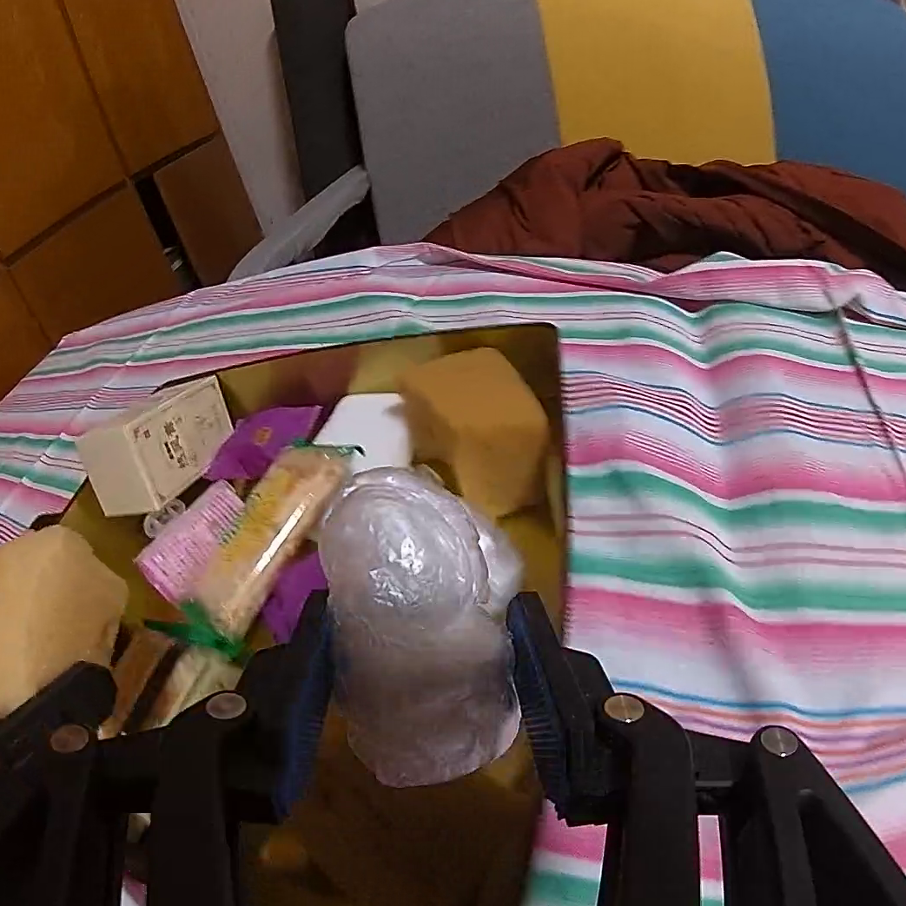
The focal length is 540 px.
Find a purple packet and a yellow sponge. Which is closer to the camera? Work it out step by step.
Purple packet: pixel (255, 441), depth: about 29.5 cm
Yellow sponge: pixel (477, 418), depth: about 21.6 cm
Comparison: 21.6 < 29.5
Answer: yellow sponge
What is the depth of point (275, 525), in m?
0.223
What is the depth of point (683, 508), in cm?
22.0
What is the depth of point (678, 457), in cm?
24.4
